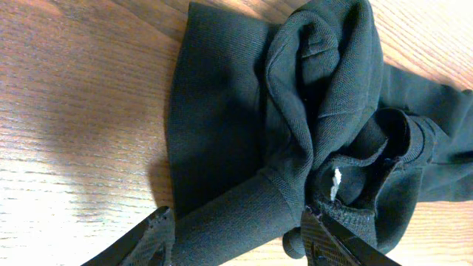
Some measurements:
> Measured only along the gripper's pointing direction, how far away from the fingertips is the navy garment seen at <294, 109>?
About 58 mm along the axis.
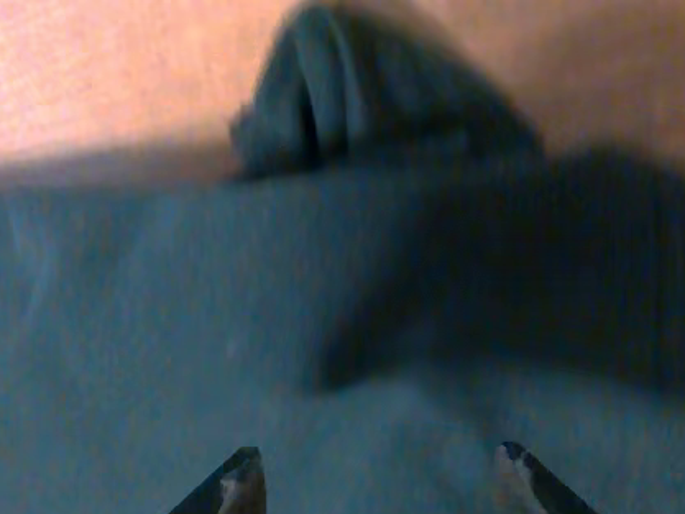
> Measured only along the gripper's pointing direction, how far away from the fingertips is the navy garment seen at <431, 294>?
About 60 mm along the axis.
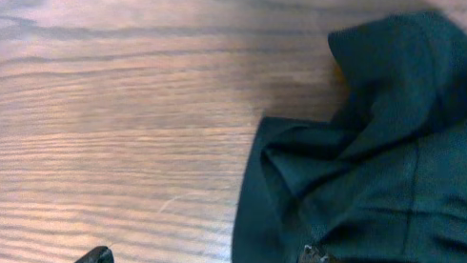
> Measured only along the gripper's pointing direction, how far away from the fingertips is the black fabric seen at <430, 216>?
About 69 mm along the axis.
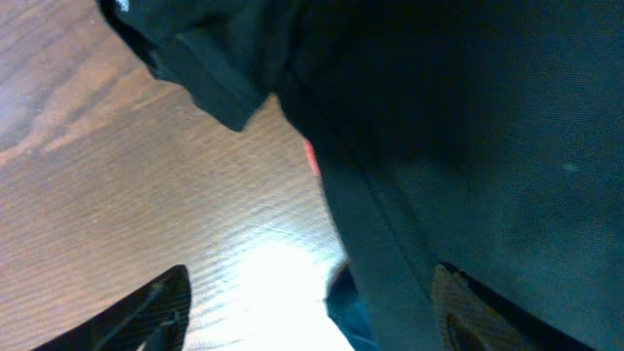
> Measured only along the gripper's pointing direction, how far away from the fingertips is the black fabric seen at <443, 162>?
About 72 mm along the axis.
